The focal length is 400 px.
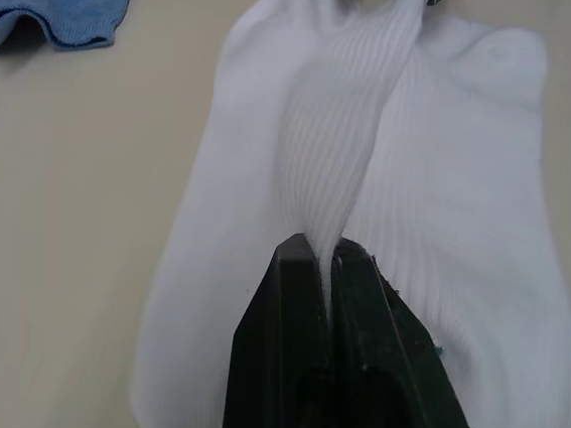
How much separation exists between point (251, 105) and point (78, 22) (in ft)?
0.382

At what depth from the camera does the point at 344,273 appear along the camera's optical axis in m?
0.073

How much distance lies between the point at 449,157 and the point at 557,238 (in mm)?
44

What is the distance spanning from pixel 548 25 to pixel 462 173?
13.1 cm

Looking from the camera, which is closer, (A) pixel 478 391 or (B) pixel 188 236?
(A) pixel 478 391

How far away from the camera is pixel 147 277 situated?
0.412 feet

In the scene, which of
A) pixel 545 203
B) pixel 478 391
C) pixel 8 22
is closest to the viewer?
pixel 478 391

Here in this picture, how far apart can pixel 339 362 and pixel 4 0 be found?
0.816ft

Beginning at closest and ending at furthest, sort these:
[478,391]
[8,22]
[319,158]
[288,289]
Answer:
[288,289]
[478,391]
[319,158]
[8,22]

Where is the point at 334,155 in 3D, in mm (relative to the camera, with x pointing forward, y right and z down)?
(109, 13, -16)

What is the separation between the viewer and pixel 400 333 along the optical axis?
63mm

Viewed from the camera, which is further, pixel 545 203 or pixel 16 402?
pixel 545 203

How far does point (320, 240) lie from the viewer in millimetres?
89

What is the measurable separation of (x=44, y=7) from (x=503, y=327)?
0.788 feet

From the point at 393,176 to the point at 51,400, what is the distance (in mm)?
114

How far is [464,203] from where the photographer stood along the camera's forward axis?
0.125 m

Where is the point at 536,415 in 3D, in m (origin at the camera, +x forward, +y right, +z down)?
(0.092, 0.057, 0.046)

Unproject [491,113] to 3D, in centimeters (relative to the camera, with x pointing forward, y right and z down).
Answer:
(15.2, 7.9, -3.9)

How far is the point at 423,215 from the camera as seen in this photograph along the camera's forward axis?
117 mm

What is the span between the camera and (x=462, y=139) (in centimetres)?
14.2

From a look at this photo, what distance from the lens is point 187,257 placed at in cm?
12.4

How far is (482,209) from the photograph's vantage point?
0.125 metres

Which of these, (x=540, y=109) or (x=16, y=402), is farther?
(x=540, y=109)
